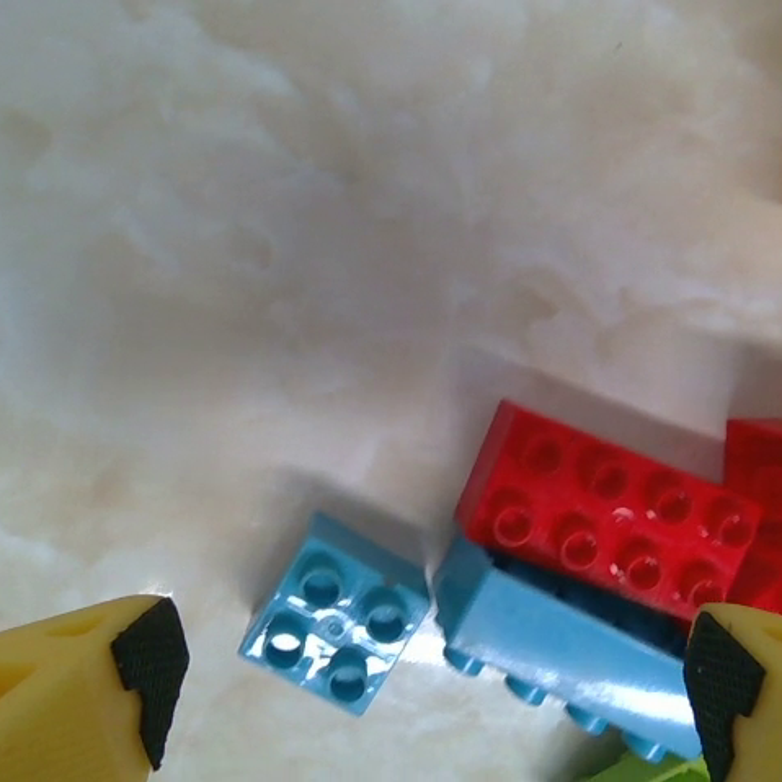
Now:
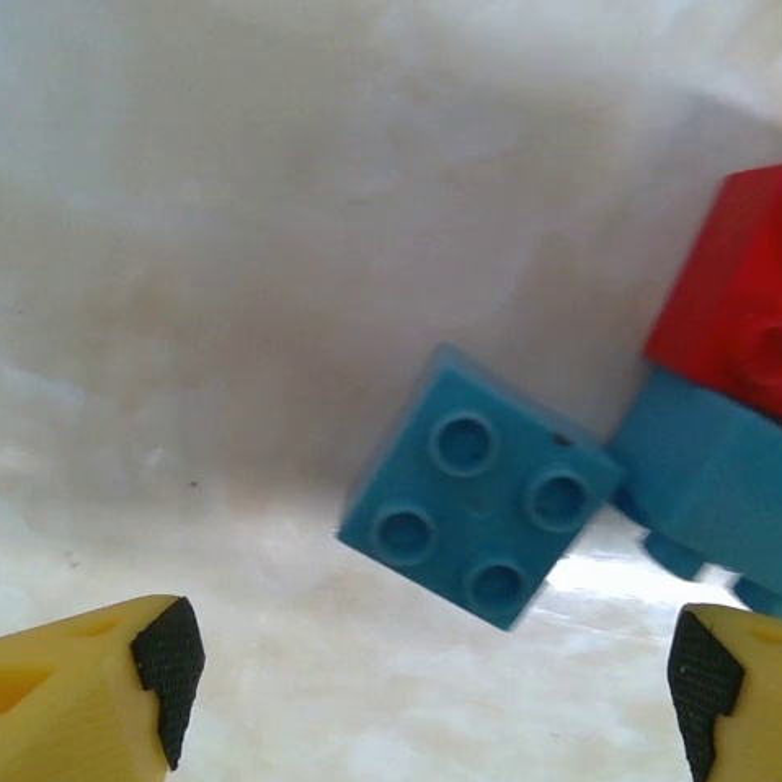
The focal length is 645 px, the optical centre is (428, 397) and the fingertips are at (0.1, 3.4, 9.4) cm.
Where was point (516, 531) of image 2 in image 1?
[360, 645]
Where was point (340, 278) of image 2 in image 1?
[246, 467]
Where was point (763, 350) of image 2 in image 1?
[507, 524]
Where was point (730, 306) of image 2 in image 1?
[487, 495]
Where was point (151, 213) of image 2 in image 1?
[112, 424]
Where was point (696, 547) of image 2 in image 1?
[475, 656]
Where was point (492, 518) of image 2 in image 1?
[344, 636]
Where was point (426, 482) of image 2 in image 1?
[301, 612]
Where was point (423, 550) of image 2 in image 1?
[299, 661]
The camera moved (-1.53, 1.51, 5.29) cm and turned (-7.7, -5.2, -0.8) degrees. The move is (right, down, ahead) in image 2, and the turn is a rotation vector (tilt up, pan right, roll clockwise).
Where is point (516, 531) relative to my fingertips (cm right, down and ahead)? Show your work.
Match in image 1: (360, 645)
Lens distortion: small
Corrected for the turn = (360, 645) rotated by (7.7, 5.2, 0.8) degrees = (418, 548)
Shift in x = 418 − 516 = -98 px
Pixels from centre = 418 − 428 = -10 px
Depth = (focal length × move right − pixels from centre × move ahead) ÷ shift = (645 × (-1.53) − (-10) × 5.29) ÷ (-98) = (-986.85 − (-52.9)) ÷ (-98) = -933.95 ÷ (-98) = 9.5 cm
Right of the camera = (x − centre x) × depth ÷ focal length = (516 − 428) × 9.5 ÷ 645 = 1.3 cm
Down from the camera = (y − centre y) × depth ÷ focal length = (531 − 397) × 9.5 ÷ 645 = 2.0 cm
From the fingertips = (right, down, depth) − fingertips = (1.3, 2.0, 9.5) − (0.1, 3.4, 9.4) = (1.2, -1.4, 0.1) cm
Would closing now pinch that exact spot? maybe
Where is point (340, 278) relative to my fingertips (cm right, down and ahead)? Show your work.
Match in image 1: (246, 467)
Lens distortion: small
Corrected for the turn = (246, 467) rotated by (7.7, 5.2, 0.8) degrees = (308, 377)
Shift in y = 377 − 278 = 99 px
Pixels from centre = 377 − 397 = -20 px
Depth = (focal length × move down − pixels from centre × move ahead) ÷ shift = (645 × 1.51 − (-20) × 5.29) ÷ 99 = (973.95 − (-105.8)) ÷ 99 = 1079.75 ÷ 99 = 10.9 cm
Right of the camera = (x − centre x) × depth ÷ focal length = (340 − 428) × 10.9 ÷ 645 = -1.5 cm
Down from the camera = (y − centre y) × depth ÷ focal length = (278 − 397) × 10.9 ÷ 645 = -2.0 cm
From the fingertips = (right, down, depth) − fingertips = (-1.5, -2.0, 10.9) − (0.1, 3.4, 9.4) = (-1.6, -5.4, 1.5) cm
Would closing now pinch that exact spot? no
